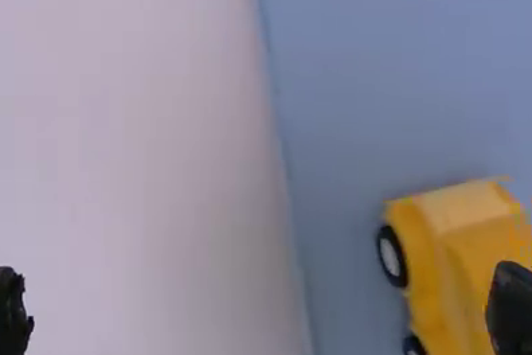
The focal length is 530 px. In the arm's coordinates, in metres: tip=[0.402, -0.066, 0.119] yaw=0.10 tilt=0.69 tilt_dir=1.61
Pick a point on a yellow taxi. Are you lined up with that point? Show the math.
Yellow taxi: at (453, 277)
Going straight down, the gripper lands at: (242, 255)
Offset right in the image ~ 0.083 m
Offset up in the image ~ -0.008 m
Image right, in the arm's axes = (cos(yaw), sin(yaw)) = (cos(0.10), sin(0.10)) = (0.995, 0.100)
Image up, in the arm's axes = (-sin(yaw), cos(yaw)) = (-0.100, 0.995)
Move = offset right * image right + offset up * image up = 0.083 * (0.995, 0.100) + (-0.008) * (-0.100, 0.995) = (0.083, 0.000) m
Target = tip + move = (0.402, -0.066) + (0.083, 0.000) = (0.485, -0.066) m
Length of the move = sqrt(0.083**2 + 0.000**2) = 0.083 m
Lined up (within 0.02 m)? 0.083 >= 0.02, so no
